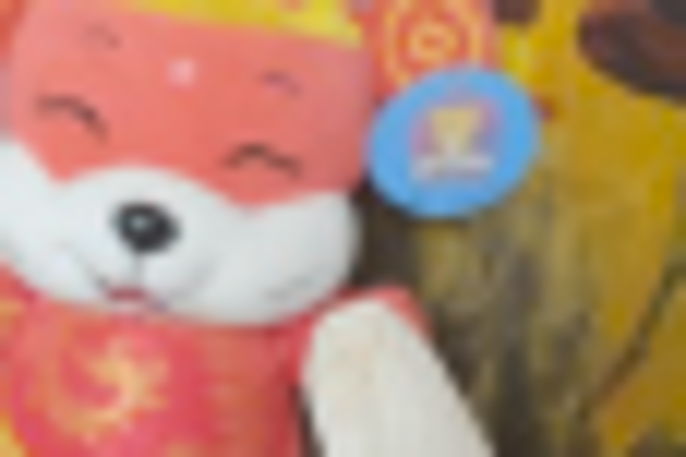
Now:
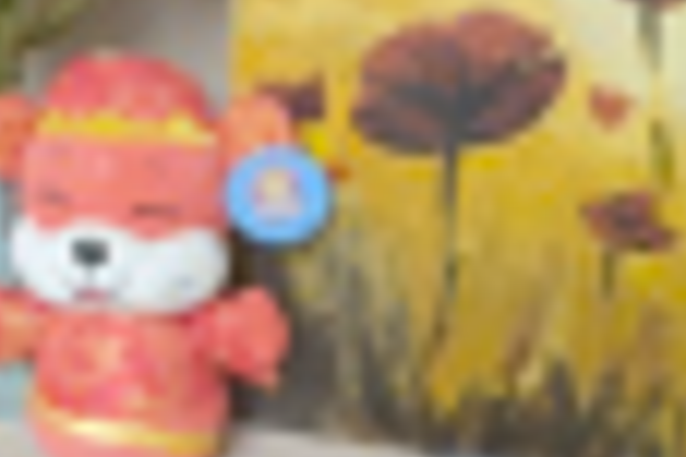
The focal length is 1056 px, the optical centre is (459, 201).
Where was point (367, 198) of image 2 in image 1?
[572, 154]
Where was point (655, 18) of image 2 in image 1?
out of view
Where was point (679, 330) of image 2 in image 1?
out of view
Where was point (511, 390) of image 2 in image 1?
out of view
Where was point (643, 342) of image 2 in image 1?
out of view
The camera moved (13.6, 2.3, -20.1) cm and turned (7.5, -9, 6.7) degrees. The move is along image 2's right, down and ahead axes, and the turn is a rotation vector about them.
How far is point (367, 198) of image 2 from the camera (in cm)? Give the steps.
Same point in image 1: (572, 154)
Lens distortion: small
Corrected for the turn = (572, 154) rotated by (-7.5, 9, -6.7) degrees = (746, 270)
Disparity in x = 746 − 367 = 379 px
Pixels from centre = 746 − 459 = 287 px
Depth = (focal length × move right − pixels from centre × move ahead) ÷ disparity = (1056 × 13.6 − 287 × (-20.1)) ÷ 379 = (14361.6 − (-5768.7)) ÷ 379 = 20130.3 ÷ 379 = 53.1 cm
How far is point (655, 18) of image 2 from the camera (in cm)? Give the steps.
Same point in image 1: out of view, so can't triangulate
Depth by eye ≈ 48.2 cm
